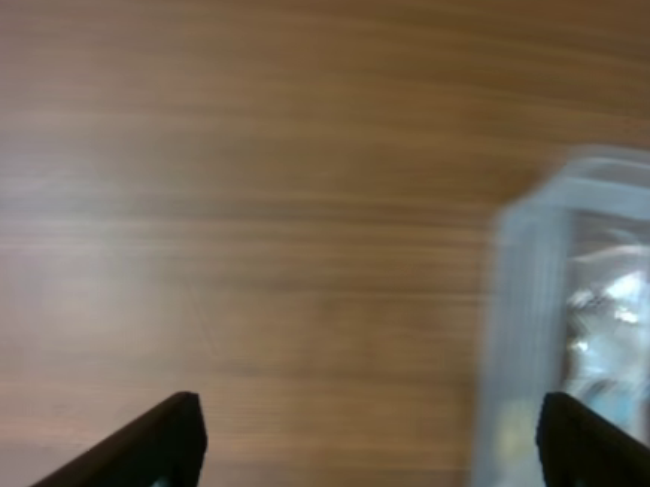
the surface at (x=120, y=161) distance to camera: 31.1 cm
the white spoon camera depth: No white spoon in view
